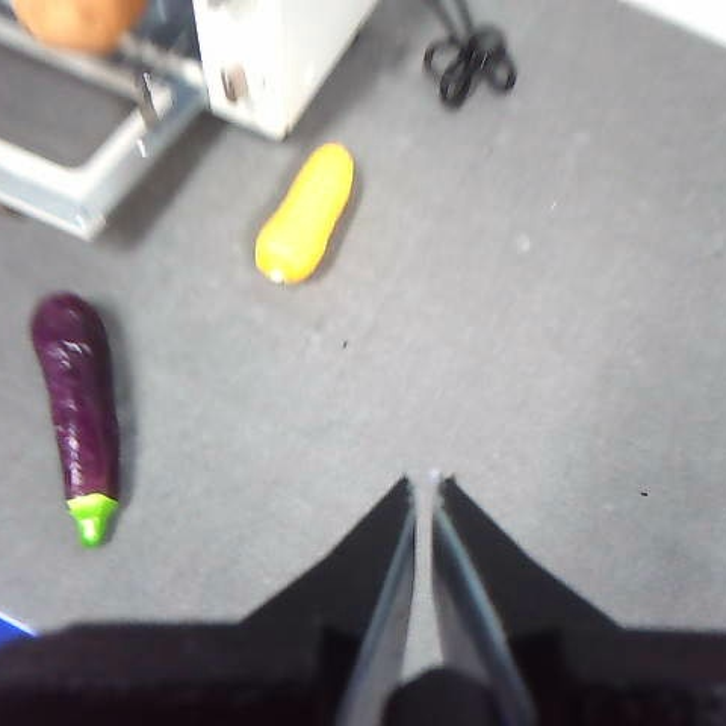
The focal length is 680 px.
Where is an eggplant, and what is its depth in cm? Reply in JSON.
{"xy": [77, 412], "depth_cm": 42.3}
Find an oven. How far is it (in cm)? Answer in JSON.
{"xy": [277, 53], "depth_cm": 47.5}
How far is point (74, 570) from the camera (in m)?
0.416
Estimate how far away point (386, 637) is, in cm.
8.7
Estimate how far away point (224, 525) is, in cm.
44.3
